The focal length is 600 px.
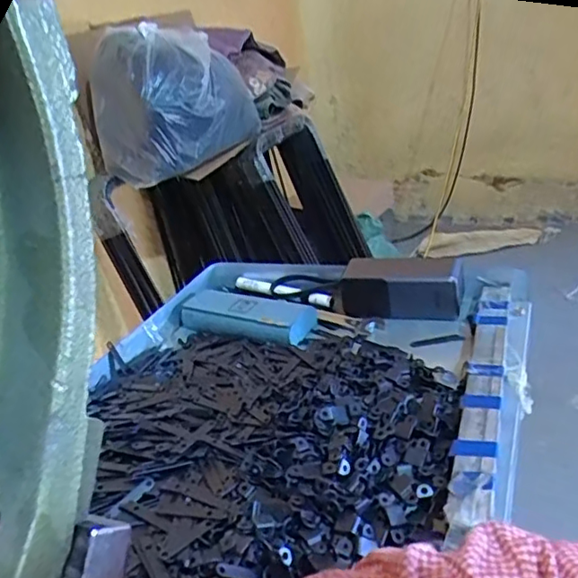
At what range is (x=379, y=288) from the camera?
25.98 inches

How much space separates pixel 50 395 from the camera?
189 mm

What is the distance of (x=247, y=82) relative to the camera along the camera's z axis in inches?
60.28

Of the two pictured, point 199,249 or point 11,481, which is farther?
point 199,249

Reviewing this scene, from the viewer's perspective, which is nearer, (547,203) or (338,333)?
(338,333)

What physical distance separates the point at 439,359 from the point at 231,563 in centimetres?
28.6

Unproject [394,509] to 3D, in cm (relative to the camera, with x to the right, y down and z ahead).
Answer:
(7.3, 15.2, 41.7)

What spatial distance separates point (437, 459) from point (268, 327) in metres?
0.248

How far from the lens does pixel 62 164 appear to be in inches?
7.43

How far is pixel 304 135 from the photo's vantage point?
5.633 ft

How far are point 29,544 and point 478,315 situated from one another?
19.79 inches

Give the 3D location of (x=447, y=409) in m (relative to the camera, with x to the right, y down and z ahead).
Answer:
(0.132, 0.101, 0.503)

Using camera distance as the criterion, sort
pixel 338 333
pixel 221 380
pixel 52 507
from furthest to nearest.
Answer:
pixel 338 333
pixel 221 380
pixel 52 507

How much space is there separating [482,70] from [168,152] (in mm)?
1076

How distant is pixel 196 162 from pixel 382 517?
3.609 ft

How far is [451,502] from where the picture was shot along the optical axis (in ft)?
1.330

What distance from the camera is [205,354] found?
0.647 meters

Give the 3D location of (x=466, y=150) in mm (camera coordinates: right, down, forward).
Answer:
(695, -544, 2371)

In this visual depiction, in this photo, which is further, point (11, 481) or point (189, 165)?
point (189, 165)

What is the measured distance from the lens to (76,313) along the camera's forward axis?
0.194 meters

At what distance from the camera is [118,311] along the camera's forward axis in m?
1.658

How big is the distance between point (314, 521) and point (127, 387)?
0.261m

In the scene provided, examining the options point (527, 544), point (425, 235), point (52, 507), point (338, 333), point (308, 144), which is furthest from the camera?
point (425, 235)
